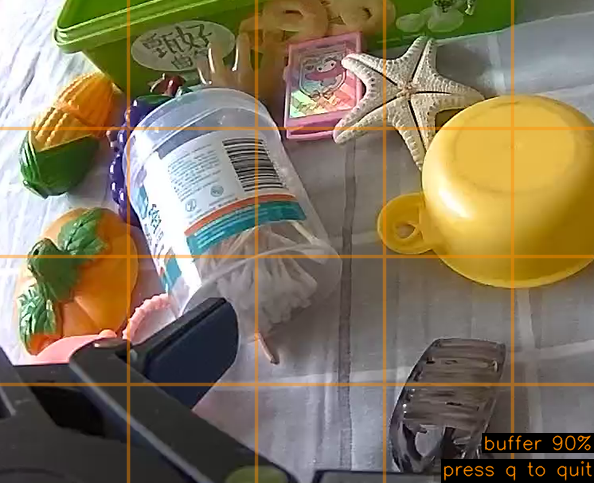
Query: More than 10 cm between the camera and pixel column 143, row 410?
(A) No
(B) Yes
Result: A
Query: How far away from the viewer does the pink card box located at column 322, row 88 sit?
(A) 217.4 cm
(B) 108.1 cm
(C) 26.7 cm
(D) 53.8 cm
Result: C
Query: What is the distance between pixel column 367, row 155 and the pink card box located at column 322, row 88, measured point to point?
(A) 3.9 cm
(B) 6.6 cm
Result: A
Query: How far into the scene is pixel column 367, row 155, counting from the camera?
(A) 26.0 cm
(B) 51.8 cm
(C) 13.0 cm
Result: A
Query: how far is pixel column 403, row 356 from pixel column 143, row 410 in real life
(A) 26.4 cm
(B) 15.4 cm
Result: B
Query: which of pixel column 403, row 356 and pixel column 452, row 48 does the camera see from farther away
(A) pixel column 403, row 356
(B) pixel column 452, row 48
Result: B
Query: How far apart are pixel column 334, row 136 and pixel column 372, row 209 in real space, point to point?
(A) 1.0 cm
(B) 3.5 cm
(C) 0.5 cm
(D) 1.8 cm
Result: B
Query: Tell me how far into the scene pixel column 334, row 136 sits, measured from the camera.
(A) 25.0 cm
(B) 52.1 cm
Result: A
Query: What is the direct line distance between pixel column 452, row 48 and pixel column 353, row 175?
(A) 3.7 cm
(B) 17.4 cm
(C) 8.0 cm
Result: C
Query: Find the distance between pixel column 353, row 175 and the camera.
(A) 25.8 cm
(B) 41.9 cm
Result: A
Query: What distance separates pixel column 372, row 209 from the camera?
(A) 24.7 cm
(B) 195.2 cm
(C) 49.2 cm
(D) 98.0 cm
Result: A
